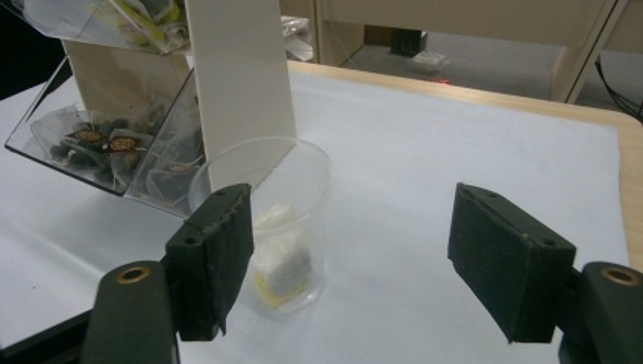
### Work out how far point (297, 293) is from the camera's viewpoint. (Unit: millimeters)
212 millimeters

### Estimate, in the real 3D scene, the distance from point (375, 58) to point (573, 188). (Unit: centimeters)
190.7 centimeters

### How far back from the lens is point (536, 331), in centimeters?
7.0 centimeters

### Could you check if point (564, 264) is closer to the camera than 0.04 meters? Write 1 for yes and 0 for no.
0

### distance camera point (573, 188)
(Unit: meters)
0.269 meters

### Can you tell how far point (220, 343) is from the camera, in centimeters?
19.5 centimeters

